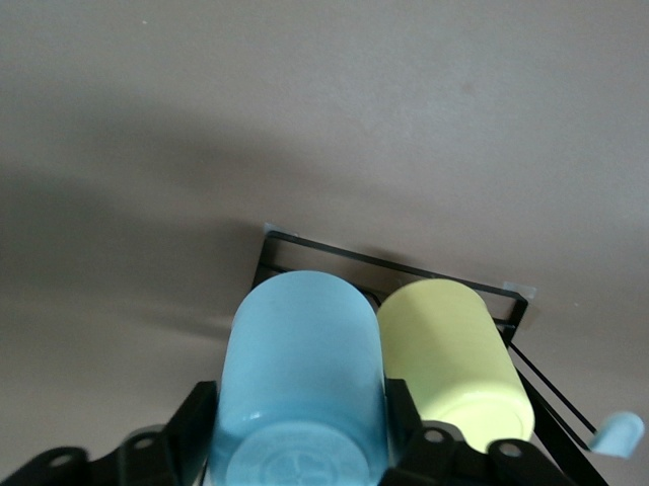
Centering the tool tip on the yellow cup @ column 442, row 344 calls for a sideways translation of 7 cm to the right.
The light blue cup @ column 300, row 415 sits 5 cm from the gripper's fingertips.
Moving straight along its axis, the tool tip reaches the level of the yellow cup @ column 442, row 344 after 5 cm.
